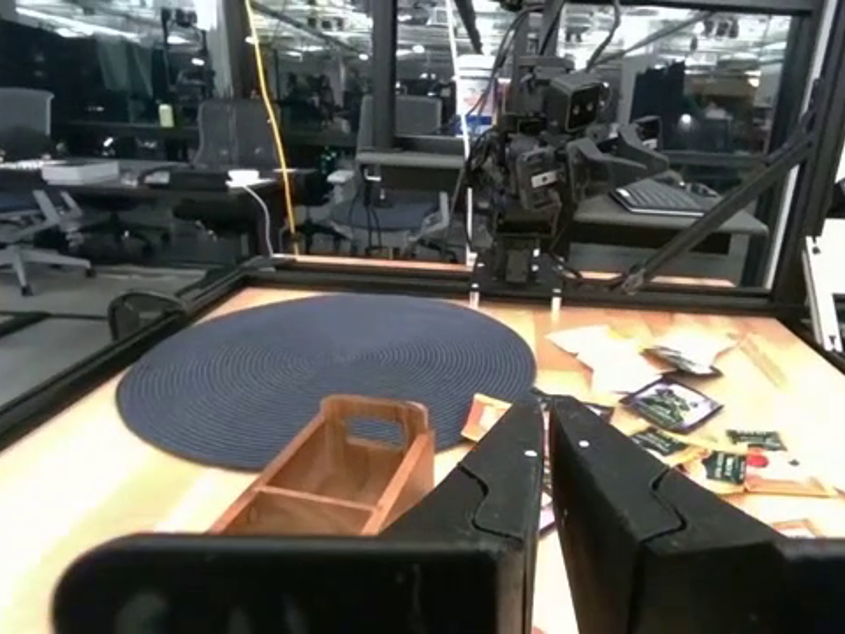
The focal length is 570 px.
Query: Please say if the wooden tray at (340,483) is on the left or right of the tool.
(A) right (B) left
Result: (B)
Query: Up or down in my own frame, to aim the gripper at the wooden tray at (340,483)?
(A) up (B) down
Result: (B)
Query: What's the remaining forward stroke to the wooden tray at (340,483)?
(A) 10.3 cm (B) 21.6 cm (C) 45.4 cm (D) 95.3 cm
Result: (B)
